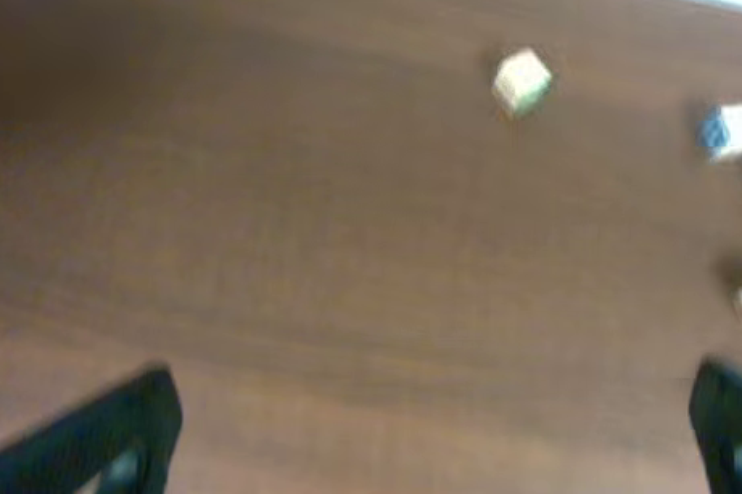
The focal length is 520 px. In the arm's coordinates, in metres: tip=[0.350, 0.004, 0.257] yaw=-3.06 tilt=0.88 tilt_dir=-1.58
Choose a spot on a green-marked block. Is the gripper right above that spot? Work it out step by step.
Green-marked block: pixel (522, 79)
Spot straight below the gripper: (392, 424)
Error right in the image: about 0.091 m
Error up in the image: about 0.252 m
Image right, in the arm's axes = (cos(yaw), sin(yaw)) = (cos(-3.06), sin(-3.06)) = (-0.997, -0.082)
Image up, in the arm's axes = (-sin(yaw), cos(yaw)) = (0.082, -0.997)
Move = error right * image right + error up * image up = 0.091 * (-0.997, -0.082) + 0.252 * (0.082, -0.997) = (-0.070, -0.259) m
Goal = tip + move = (0.350, 0.004) + (-0.070, -0.259) = (0.280, -0.255) m
Distance to move = sqrt((-0.070)^2 + (-0.259)^2) = 0.268 m
Lined up (within 0.02 m)? 0.268 >= 0.02, so no
